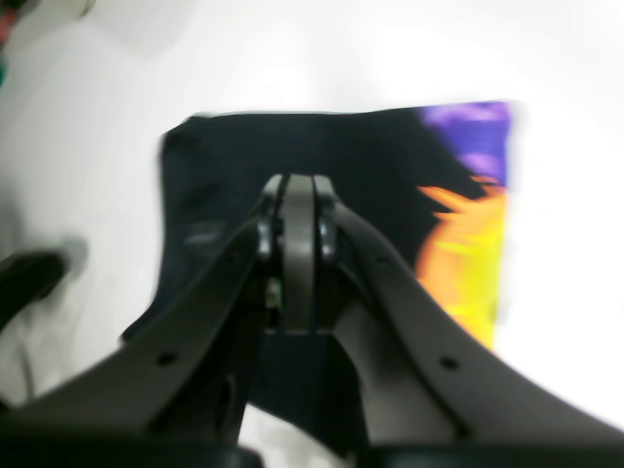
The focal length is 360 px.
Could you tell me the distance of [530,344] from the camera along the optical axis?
0.641 ft

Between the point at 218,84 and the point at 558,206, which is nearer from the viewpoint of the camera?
the point at 558,206

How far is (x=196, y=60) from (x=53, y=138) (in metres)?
0.221

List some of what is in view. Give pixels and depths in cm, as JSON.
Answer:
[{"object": "T-shirt", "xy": [343, 149], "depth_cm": 25.3}]

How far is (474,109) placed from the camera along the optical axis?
0.222m

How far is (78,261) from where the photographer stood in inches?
14.64

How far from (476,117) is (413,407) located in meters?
0.207

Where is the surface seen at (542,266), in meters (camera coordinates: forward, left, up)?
(0.198, -0.127, -0.018)

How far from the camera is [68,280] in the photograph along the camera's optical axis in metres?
0.377

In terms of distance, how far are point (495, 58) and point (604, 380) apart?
19.2cm

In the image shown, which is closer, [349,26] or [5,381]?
[349,26]

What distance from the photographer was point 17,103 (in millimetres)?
463

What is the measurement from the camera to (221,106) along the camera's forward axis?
31.2 cm

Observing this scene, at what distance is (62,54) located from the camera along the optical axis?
1.422 feet

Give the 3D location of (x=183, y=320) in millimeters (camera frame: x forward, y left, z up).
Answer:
(67, 24, -16)

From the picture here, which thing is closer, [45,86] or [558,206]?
[558,206]

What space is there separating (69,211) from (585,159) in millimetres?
457

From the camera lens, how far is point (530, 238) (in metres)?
0.202
